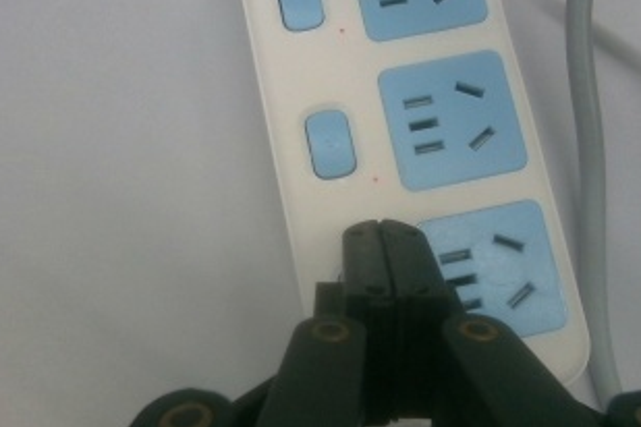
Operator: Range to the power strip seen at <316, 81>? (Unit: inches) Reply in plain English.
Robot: Seen from the camera, the power strip seen at <316, 81> lies at a depth of 4.8 in.
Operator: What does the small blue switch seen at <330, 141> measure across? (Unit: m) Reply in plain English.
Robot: A grasp on the small blue switch seen at <330, 141> requires a jaw opening of about 0.011 m.
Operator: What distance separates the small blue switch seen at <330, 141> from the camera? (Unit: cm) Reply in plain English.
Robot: Measured from the camera, the small blue switch seen at <330, 141> is 11.8 cm away.
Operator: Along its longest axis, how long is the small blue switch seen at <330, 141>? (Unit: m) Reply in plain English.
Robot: Tip to tip, the small blue switch seen at <330, 141> measures about 0.018 m.
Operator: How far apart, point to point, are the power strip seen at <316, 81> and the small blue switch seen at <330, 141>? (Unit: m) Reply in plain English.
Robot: The distance separating the power strip seen at <316, 81> and the small blue switch seen at <330, 141> is roughly 0.017 m.
